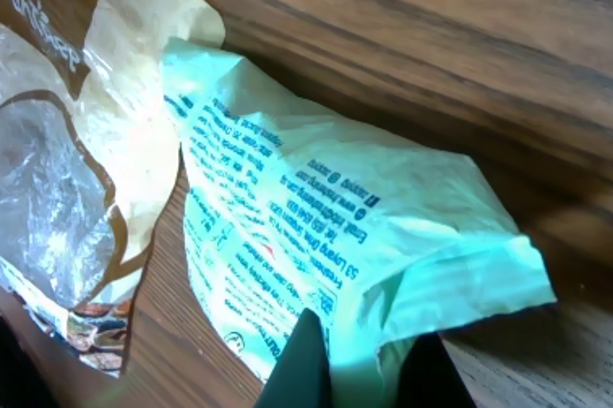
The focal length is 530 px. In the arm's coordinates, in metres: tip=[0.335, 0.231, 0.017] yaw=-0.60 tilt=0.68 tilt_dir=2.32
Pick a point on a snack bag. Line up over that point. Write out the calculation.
Snack bag: at (67, 8)
Spot straight below the gripper: (456, 278)
Offset right in the picture ≈ -0.142 m
Offset up in the picture ≈ 0.053 m
Picture right, in the arm's axes = (cos(yaw), sin(yaw)) = (cos(-0.60), sin(-0.60)) = (0.825, -0.565)
Picture up, in the arm's axes = (-sin(yaw), cos(yaw)) = (0.565, 0.825)
Move = offset right * picture right + offset up * picture up = -0.142 * (0.825, -0.565) + 0.053 * (0.565, 0.825) = (-0.087, 0.124) m
Target = tip + move = (0.335, 0.231) + (-0.087, 0.124) = (0.248, 0.355) m
Length of the move = sqrt((-0.087)^2 + 0.124^2) = 0.151 m
Lined up before the move (within 0.02 m)? 0.151 >= 0.02, so no
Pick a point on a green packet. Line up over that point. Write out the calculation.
Green packet: at (347, 222)
Spot straight below the gripper: (456, 278)
Offset right in the picture ≈ -0.002 m
Offset up in the picture ≈ 0.024 m
Picture right, in the arm's axes = (cos(yaw), sin(yaw)) = (cos(-0.60), sin(-0.60)) = (0.825, -0.565)
Picture up, in the arm's axes = (-sin(yaw), cos(yaw)) = (0.565, 0.825)
Move = offset right * picture right + offset up * picture up = -0.002 * (0.825, -0.565) + 0.024 * (0.565, 0.825) = (0.012, 0.021) m
Target = tip + move = (0.335, 0.231) + (0.012, 0.021) = (0.347, 0.252) m
Length of the move = sqrt(0.012^2 + 0.021^2) = 0.024 m
Lined up before the move (within 0.02 m)? 0.024 >= 0.02, so no
